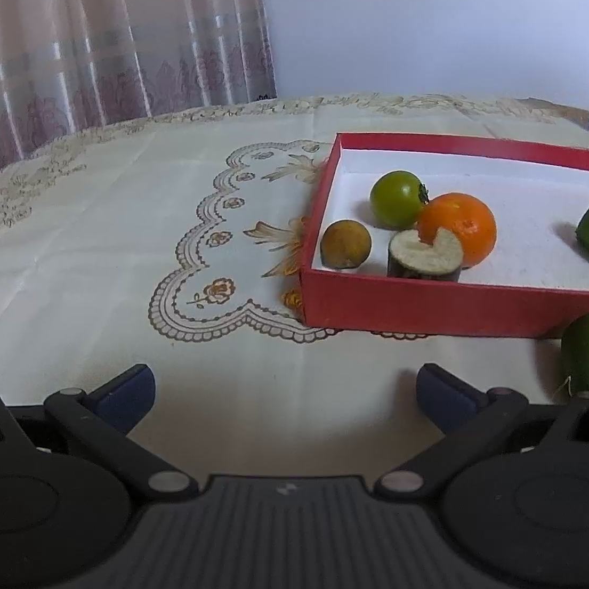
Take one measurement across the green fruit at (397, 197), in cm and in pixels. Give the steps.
Real size ≈ 3.7 cm
Edges: (381, 225), (412, 173)
Apparent size = √((412 − 381)² + (225 − 173)²) = 61 px
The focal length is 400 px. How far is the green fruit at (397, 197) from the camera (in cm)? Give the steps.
Distance from the camera = focal length × real size ÷ apparent size = 400 × 3.7 ÷ 61 = 24.3 cm
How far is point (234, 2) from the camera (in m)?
1.04
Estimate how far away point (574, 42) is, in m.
0.73
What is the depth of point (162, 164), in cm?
39.6
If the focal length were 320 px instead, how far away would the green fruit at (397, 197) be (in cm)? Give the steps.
Distance from the camera = focal length × real size ÷ apparent size = 320 × 3.7 ÷ 61 = 19.4 cm
